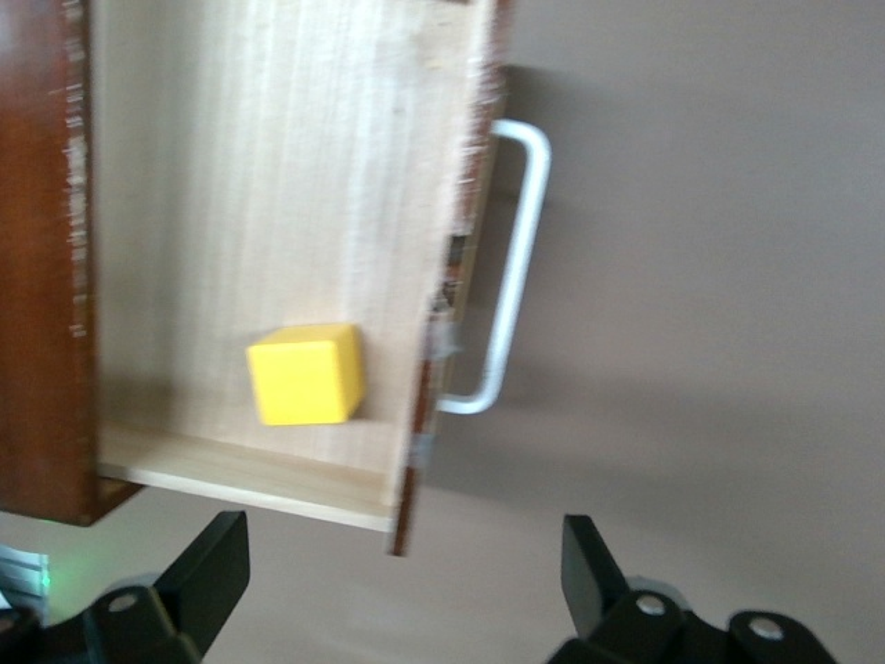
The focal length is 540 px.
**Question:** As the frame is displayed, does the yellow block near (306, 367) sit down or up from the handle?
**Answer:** down

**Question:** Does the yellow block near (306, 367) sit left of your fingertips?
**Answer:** Yes.

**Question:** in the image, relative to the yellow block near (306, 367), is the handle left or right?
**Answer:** right

